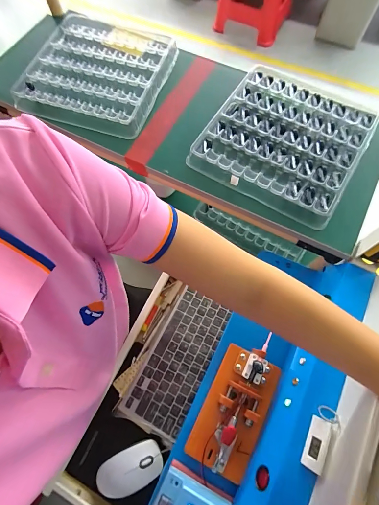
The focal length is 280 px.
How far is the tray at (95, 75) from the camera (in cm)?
55.3
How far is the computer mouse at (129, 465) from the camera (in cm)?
44.8
